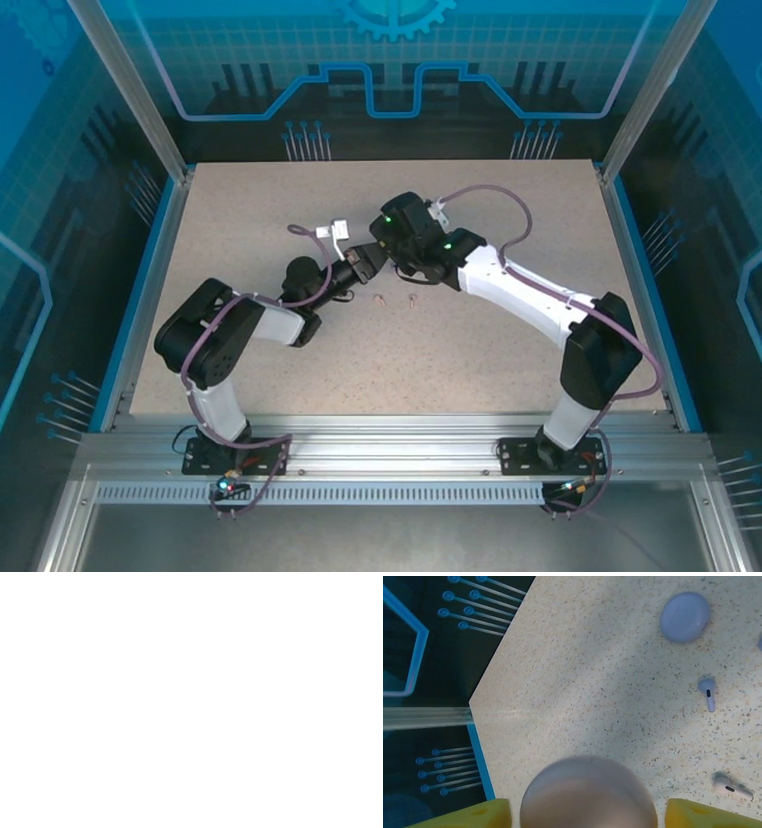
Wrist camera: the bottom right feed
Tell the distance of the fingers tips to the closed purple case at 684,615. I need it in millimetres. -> 225 mm.
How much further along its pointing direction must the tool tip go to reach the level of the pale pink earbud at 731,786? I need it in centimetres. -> 10.8 cm.
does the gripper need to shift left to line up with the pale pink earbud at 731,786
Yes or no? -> No.
